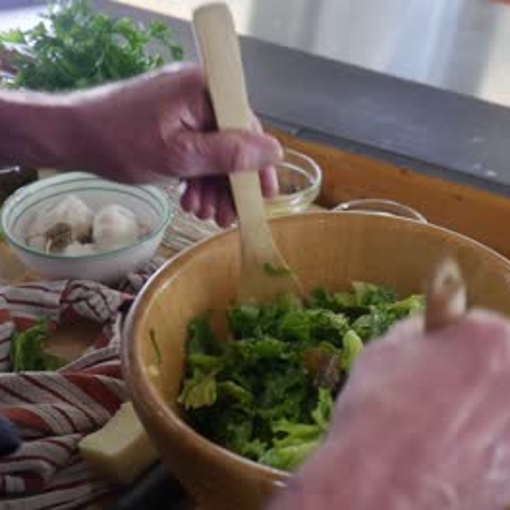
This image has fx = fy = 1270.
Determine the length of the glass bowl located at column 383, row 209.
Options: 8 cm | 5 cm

8 cm

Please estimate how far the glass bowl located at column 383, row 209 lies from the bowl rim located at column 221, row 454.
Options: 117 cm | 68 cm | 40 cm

40 cm

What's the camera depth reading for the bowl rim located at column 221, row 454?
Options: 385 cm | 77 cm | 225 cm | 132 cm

77 cm

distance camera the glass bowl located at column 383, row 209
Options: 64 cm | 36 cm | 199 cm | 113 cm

113 cm

